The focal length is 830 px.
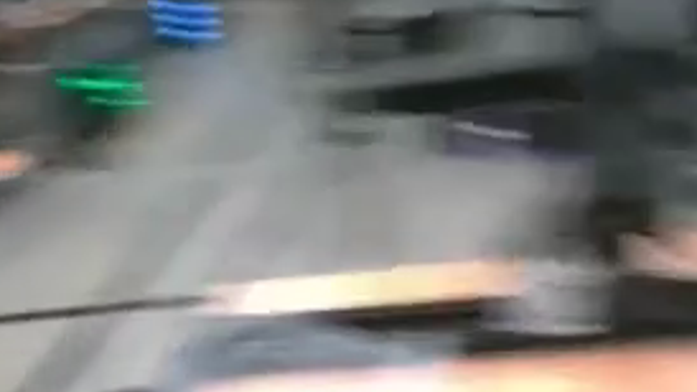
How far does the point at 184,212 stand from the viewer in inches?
136.41

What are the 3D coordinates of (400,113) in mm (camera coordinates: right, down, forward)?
(61, -102, 1081)

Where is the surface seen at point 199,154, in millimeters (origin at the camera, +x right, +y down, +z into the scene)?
(-755, -208, 4128)

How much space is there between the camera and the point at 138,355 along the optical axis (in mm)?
2442

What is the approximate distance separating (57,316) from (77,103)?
2040 millimetres

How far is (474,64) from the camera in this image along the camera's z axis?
102.3 centimetres

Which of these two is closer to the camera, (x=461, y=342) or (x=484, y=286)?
(x=461, y=342)

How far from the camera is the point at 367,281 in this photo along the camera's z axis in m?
0.851

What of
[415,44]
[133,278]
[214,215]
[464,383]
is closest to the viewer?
[464,383]

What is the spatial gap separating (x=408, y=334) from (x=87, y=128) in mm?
4163

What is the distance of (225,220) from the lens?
10.752ft

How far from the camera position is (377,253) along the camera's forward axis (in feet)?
8.993

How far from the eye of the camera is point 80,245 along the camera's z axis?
11.060 feet

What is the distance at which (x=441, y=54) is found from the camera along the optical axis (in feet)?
3.500

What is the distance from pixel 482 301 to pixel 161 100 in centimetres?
429.6

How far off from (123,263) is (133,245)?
15.6 cm

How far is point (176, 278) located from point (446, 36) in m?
1.988

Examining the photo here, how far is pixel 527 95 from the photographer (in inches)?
39.63

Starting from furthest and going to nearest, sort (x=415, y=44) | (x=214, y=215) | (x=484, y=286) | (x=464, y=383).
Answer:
(x=214, y=215), (x=415, y=44), (x=484, y=286), (x=464, y=383)

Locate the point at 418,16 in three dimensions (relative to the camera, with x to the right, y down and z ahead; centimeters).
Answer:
(8.1, -21.8, 106.9)

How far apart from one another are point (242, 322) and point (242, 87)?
13.563 feet

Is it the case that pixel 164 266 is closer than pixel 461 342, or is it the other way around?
pixel 461 342

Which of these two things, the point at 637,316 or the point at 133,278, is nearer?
the point at 637,316
